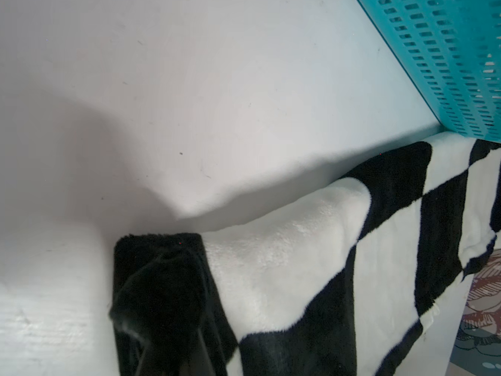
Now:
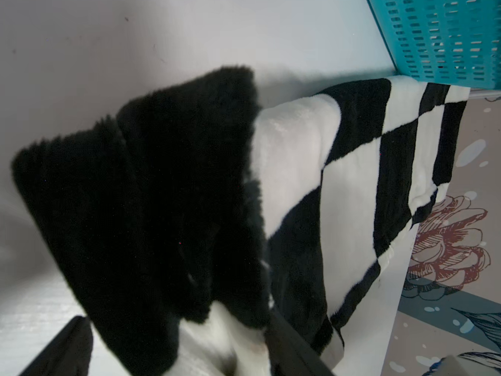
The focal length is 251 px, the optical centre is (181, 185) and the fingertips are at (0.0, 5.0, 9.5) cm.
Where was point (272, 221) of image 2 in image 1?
[293, 313]
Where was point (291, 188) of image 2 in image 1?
[314, 278]
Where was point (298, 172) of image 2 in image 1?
[321, 263]
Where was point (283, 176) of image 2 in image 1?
[305, 271]
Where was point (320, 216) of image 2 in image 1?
[353, 287]
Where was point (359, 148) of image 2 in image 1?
[396, 214]
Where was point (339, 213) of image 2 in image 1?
[374, 279]
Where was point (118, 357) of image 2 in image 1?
out of view
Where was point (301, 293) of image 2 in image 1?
[328, 365]
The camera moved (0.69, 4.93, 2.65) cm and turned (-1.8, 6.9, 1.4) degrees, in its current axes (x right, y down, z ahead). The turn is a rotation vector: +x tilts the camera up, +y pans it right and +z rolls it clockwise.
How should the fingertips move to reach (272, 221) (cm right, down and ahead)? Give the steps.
Same point in image 1: (293, 313)
Lens distortion: small, but non-square pixels can throw off triangulation
Depth ~ 15.1 cm
Right of the camera ~ 5.5 cm
Down from the camera ~ 2.0 cm
From the fingertips = (right, down, depth) - fingertips = (5.5, 2.0, 15.1) - (0.0, 5.0, 9.5) = (5.5, -3.0, 5.6) cm
Between the fingers? no
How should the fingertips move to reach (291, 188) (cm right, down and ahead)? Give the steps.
Same point in image 1: (314, 278)
Lens distortion: small, but non-square pixels can throw off triangulation
Depth ~ 15.7 cm
Right of the camera = (x - centre x) * depth / focal length = (291 - 181) * 15.7 / 251 = 6.9 cm
Down from the camera = (y - centre y) * depth / focal length = (188 - 185) * 15.7 / 251 = 0.2 cm
From the fingertips = (right, down, depth) - fingertips = (6.9, 0.2, 15.7) - (0.0, 5.0, 9.5) = (6.9, -4.8, 6.2) cm
Between the fingers? no
